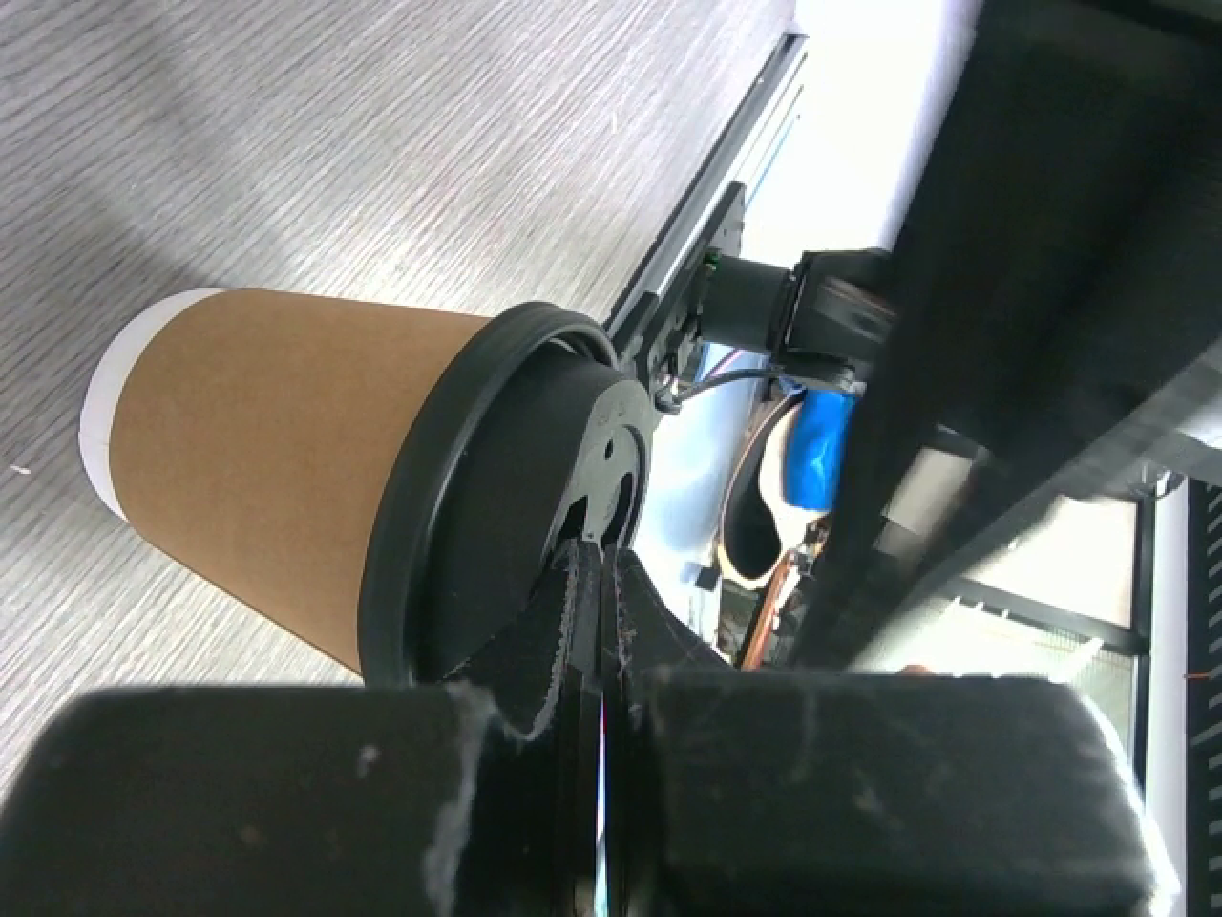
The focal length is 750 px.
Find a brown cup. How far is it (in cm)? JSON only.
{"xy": [249, 415], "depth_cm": 13.6}
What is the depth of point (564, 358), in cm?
14.2
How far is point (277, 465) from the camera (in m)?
0.13
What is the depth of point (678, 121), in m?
0.43
